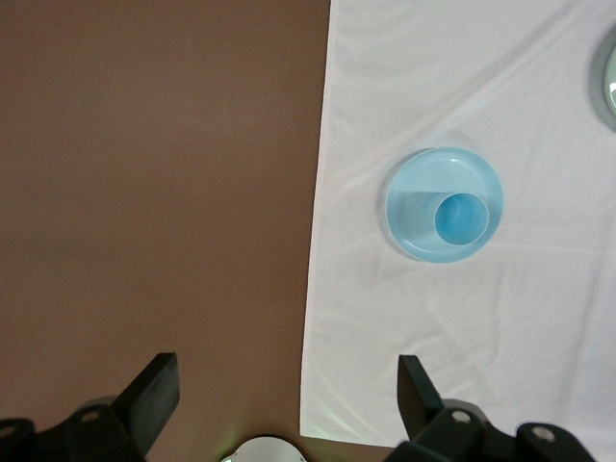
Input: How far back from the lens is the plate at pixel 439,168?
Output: 0.584m.
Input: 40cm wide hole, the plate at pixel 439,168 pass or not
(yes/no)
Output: Yes.
